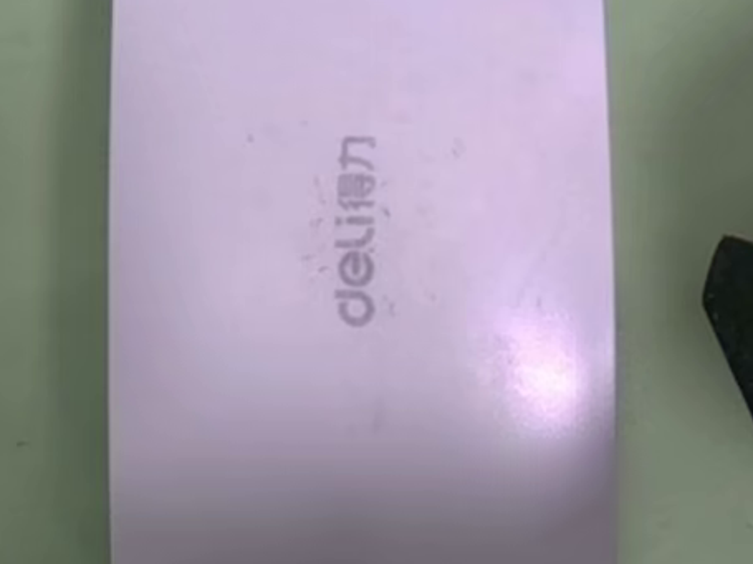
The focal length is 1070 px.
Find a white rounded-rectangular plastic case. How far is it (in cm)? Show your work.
Position in the image: (364, 389)
Edge pixels: (110, 266), (611, 259)
Apparent size = √((611 − 110)² + (266 − 259)²) = 501 px
Physical size ≈ 5.9 cm
Distance = focal length × physical size / apparent size = 1070 × 5.9 / 501 = 12.6 cm
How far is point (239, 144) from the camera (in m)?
0.129
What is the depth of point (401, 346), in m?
0.125
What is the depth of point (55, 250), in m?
0.162
